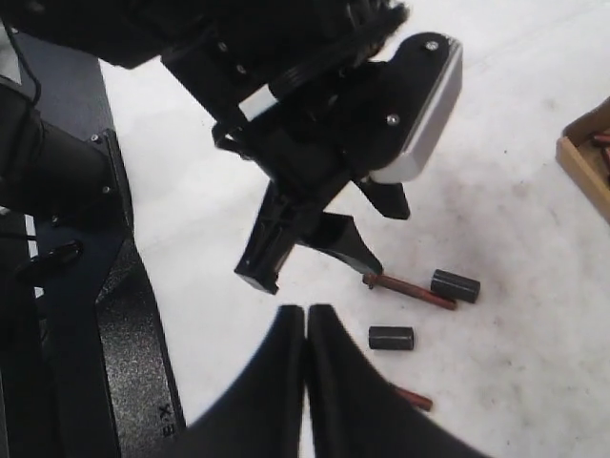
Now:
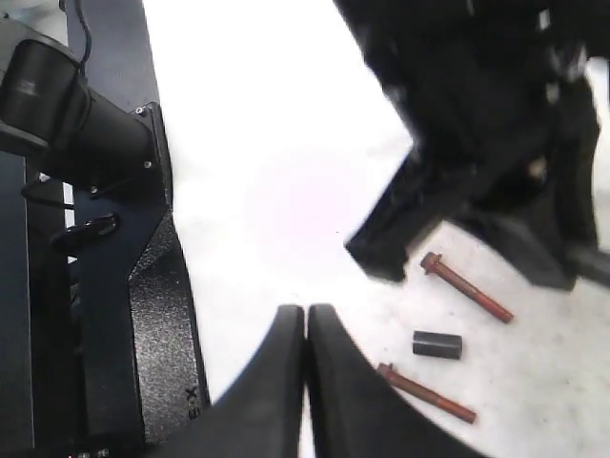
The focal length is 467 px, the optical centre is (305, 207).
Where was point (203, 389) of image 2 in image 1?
[176, 406]
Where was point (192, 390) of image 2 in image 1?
[164, 407]
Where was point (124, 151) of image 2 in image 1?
[81, 178]
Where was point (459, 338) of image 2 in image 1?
[411, 329]
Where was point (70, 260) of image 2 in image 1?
[37, 292]
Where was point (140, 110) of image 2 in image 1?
[95, 137]
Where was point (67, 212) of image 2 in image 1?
[30, 243]
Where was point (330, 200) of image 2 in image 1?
hidden
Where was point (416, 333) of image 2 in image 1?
[371, 328]
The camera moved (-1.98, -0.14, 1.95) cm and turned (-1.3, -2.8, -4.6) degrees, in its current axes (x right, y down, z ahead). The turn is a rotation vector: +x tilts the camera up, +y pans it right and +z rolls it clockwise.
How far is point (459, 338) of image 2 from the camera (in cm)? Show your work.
In image 1: (411, 329)
Lens distortion: small
Without the rotation = (411, 329) rotated by (1.3, 2.8, 4.6) degrees = (425, 328)
Shift in x = 425 - 459 = -34 px
Pixels from centre = 425 - 305 = 120 px
Depth = (focal length * move right - pixels from centre * move ahead) / shift = (467 * (-1.98) - 120 * 1.95) / (-34) = (-924.66 - 234) / (-34) = -1158.66 / (-34) = 34.1 cm
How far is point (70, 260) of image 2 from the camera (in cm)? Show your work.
In image 1: (37, 292)
Lens distortion: small
Without the rotation = (37, 292) rotated by (1.3, 2.8, 4.6) degrees = (62, 259)
Shift in x = 62 - 70 = -8 px, too small to triangulate
Estimated depth ~ 54.0 cm
